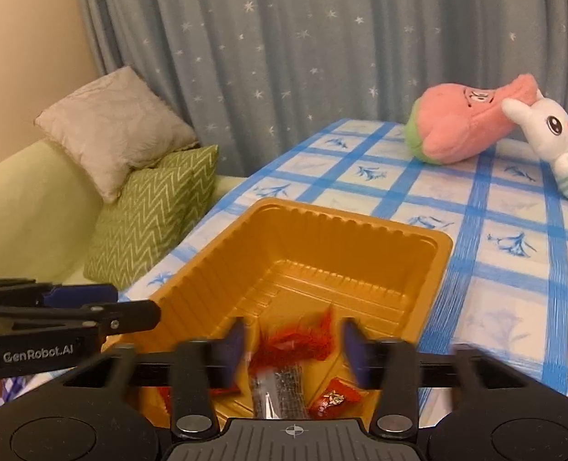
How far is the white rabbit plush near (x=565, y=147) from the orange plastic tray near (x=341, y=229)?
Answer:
My estimate is 14.2 in.
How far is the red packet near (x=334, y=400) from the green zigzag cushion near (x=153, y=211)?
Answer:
My estimate is 30.0 in.
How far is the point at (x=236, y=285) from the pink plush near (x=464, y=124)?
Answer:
My estimate is 15.5 in.
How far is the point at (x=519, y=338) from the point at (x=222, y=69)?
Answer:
My estimate is 42.2 in.
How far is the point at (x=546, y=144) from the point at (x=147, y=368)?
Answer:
My estimate is 20.2 in.
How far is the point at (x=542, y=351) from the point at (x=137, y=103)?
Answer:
My estimate is 48.8 in.
